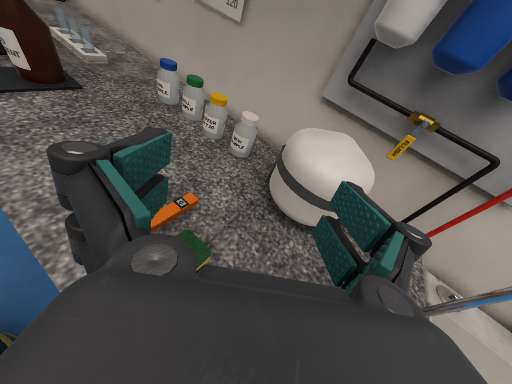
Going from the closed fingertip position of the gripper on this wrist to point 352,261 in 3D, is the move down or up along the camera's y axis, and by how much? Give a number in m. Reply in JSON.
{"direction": "down", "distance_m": 0.039}

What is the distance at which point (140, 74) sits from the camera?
0.72 m

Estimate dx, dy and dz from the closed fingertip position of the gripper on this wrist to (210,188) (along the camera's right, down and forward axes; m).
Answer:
(-0.108, -0.008, 0.319)

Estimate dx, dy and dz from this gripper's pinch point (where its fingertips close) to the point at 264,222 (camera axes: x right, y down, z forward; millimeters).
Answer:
(22, 72, 303)

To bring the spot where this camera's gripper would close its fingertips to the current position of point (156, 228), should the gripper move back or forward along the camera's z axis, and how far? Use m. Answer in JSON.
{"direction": "forward", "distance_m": 0.204}

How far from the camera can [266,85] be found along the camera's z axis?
1.973 feet

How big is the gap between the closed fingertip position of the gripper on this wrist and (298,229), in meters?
0.35

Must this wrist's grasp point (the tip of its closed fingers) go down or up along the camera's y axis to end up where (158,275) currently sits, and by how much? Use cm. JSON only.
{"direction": "down", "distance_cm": 1.6}

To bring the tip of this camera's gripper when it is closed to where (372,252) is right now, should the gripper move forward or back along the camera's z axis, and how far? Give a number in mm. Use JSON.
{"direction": "back", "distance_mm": 34}

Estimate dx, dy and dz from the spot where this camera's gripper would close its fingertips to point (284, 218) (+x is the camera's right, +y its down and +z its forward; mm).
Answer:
(73, 67, 332)

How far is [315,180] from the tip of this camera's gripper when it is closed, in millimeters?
243

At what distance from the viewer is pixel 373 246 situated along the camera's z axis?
0.309 ft

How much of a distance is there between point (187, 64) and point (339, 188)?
0.87 metres

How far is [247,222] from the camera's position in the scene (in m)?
0.42

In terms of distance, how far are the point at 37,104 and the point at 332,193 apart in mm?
712

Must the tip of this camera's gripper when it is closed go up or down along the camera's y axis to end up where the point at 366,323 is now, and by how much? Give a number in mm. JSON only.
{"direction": "down", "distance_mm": 26}

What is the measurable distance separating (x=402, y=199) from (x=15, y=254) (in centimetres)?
170.9

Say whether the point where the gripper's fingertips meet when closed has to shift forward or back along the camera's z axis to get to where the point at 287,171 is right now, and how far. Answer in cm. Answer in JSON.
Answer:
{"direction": "forward", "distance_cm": 25.3}

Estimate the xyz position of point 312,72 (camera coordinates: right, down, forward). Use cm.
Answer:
(15.6, -33.1, 51.2)

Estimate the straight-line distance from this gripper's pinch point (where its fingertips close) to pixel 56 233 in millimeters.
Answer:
349
